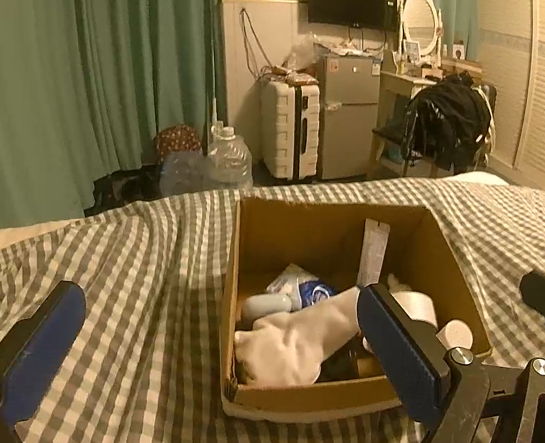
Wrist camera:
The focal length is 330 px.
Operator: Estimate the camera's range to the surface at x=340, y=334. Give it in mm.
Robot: It's roughly 276 millimetres from the lens.
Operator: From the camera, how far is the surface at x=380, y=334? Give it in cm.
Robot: Close to 10.0 centimetres.
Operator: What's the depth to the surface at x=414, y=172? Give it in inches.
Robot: 65.2 inches from the camera.
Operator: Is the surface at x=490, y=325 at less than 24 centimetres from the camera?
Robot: No.
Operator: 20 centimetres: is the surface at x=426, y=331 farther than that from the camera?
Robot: No.
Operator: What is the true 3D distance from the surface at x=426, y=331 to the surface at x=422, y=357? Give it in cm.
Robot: Looks like 1.2 centimetres.
